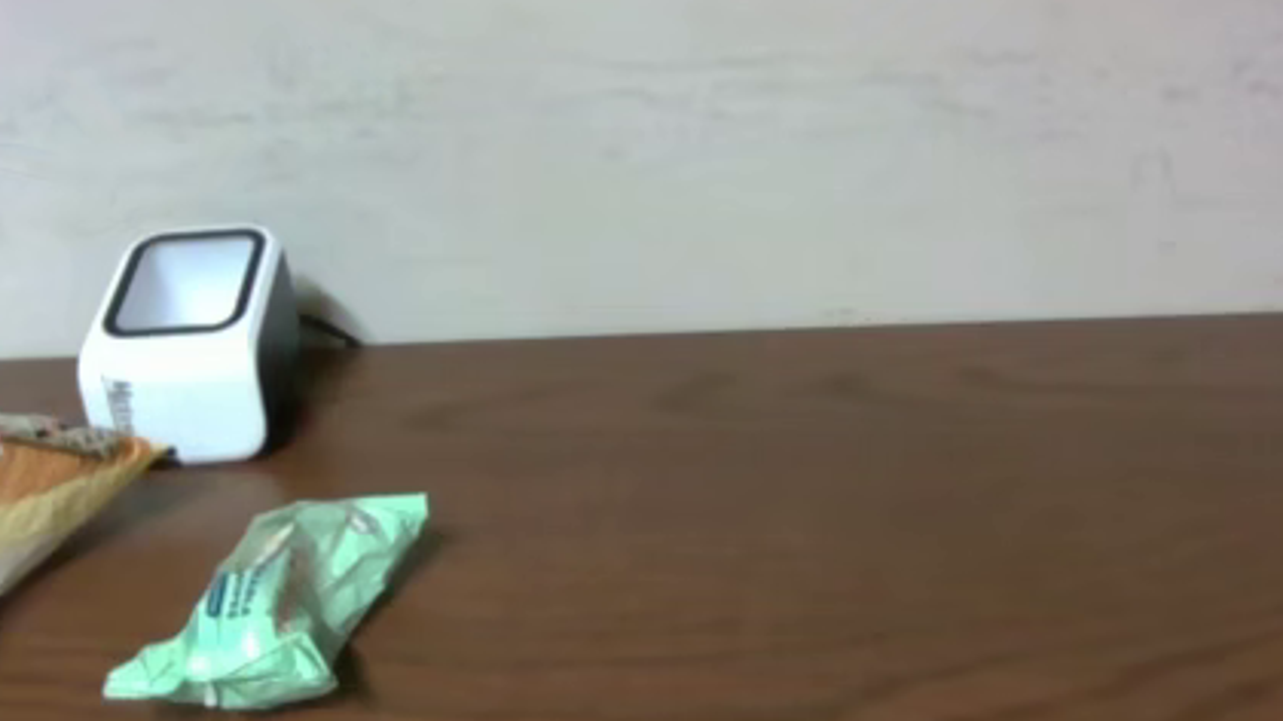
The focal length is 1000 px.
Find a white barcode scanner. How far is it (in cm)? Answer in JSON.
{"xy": [187, 374], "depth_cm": 47.0}
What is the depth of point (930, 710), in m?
0.327
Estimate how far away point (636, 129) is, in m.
0.546
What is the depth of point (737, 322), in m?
0.605
